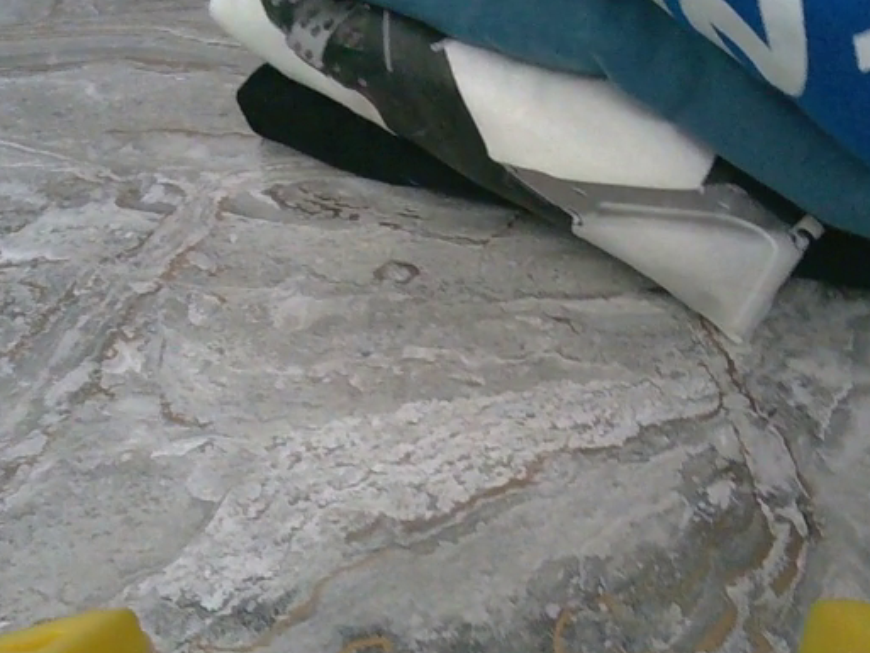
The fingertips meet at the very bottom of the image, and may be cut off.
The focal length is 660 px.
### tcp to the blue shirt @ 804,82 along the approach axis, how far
7.5 centimetres

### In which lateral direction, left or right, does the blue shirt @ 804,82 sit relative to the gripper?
right

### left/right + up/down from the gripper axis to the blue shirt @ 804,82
6.7 centimetres to the right and 7.1 centimetres up

